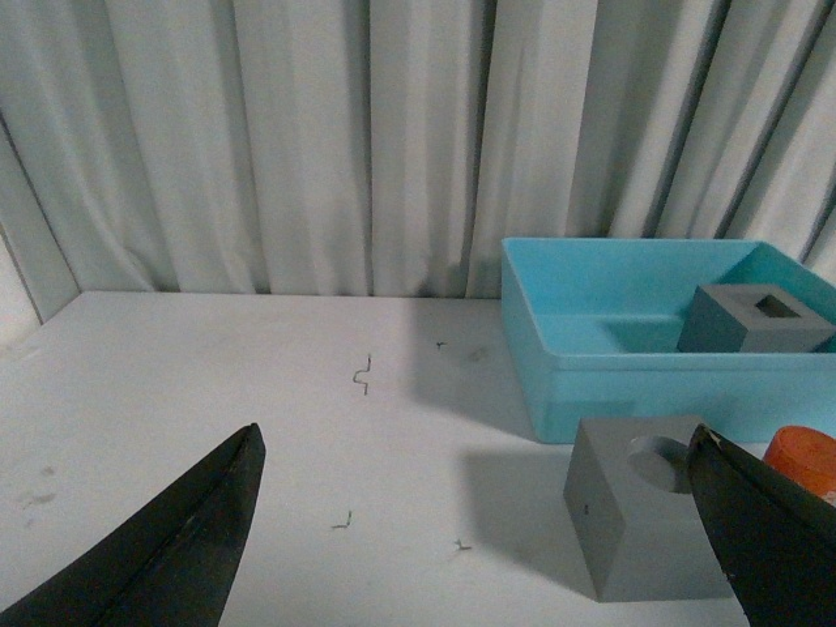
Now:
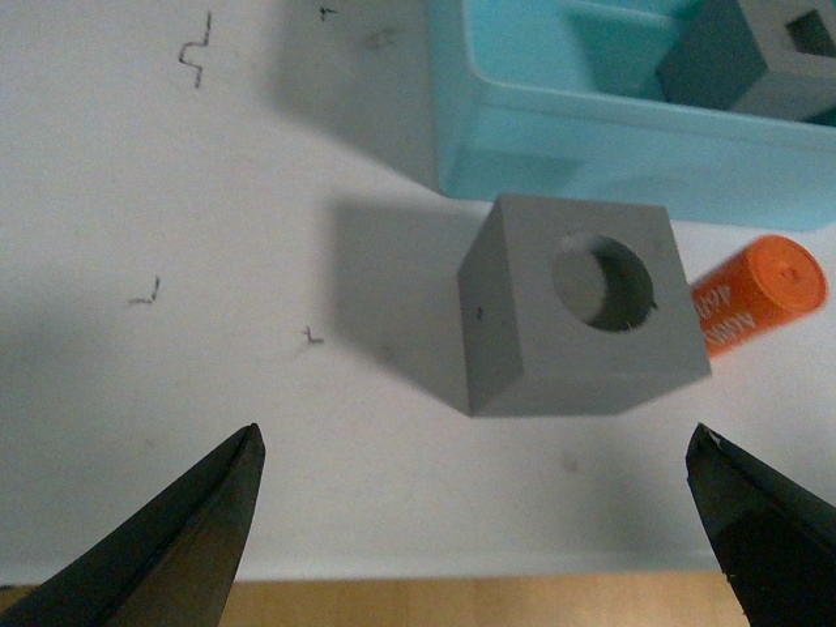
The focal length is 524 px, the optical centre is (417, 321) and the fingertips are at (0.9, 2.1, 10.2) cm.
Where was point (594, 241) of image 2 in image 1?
[655, 441]
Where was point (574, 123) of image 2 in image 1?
[622, 374]
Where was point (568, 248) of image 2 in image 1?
[639, 449]
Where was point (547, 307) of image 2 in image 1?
[633, 482]
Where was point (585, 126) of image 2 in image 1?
[631, 375]
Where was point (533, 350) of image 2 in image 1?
[629, 507]
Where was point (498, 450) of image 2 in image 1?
[627, 621]
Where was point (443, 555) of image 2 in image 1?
out of view
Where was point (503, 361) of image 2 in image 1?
[610, 529]
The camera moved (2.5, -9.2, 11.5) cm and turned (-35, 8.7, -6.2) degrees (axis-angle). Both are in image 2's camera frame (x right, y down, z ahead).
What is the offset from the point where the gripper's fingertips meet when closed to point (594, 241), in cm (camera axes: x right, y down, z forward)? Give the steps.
Same point in image 1: (655, 441)
Lens distortion: small
Without the rotation = (655, 441) rotated by (35, -8.7, 6.2) degrees = (573, 132)
Parallax in y = 132 - 241 = -109 px
Pixels from centre = 132 - 321 = -189 px
Depth = (focal length × move down - pixels from centre × move ahead) / parallax = (524 × (-9.2) - (-189) × 11.5) / (-109) = (-4820.8 - (-2173.5)) / (-109) = -2647.3 / (-109) = 24.3 cm
Right of the camera = (x - centre x) × depth / focal length = (594 - 417) × 24.3 / 524 = 8.2 cm
Down from the camera = (y - centre y) × depth / focal length = (241 - 321) × 24.3 / 524 = -3.7 cm
Offset = (right, down, depth) - fingertips = (8.2, -3.7, 24.3) - (0.9, 2.1, 10.2) = (7.3, -5.8, 14.1) cm
Between the fingers? no
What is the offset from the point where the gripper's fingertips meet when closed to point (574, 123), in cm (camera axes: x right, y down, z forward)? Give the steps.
Same point in image 1: (622, 374)
Lens distortion: small
Without the rotation = (622, 374) rotated by (35, -8.7, 6.2) degrees = (563, 55)
Parallax in y = 55 - 123 = -68 px
Pixels from centre = 55 - 321 = -266 px
Depth = (focal length × move down - pixels from centre × move ahead) / parallax = (524 × (-9.2) - (-266) × 11.5) / (-68) = (-4820.8 - (-3059)) / (-68) = -1761.8 / (-68) = 25.9 cm
Right of the camera = (x - centre x) × depth / focal length = (574 - 417) × 25.9 / 524 = 7.8 cm
Down from the camera = (y - centre y) × depth / focal length = (123 - 321) × 25.9 / 524 = -9.8 cm
Offset = (right, down, depth) - fingertips = (7.8, -9.8, 25.9) - (0.9, 2.1, 10.2) = (6.9, -11.9, 15.7) cm
Between the fingers? no
